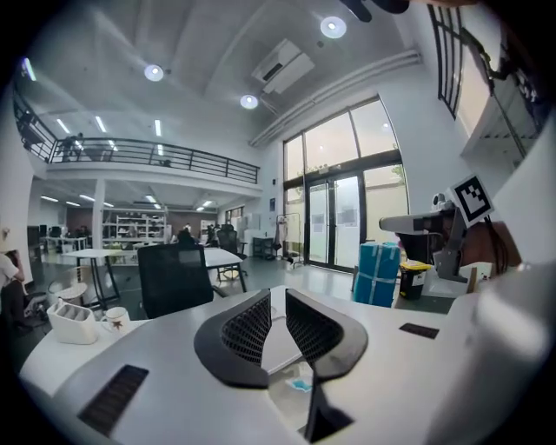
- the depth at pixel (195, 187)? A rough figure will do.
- 358 cm
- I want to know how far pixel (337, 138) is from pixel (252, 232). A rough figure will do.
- 412 cm
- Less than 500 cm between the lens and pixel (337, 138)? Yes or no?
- yes
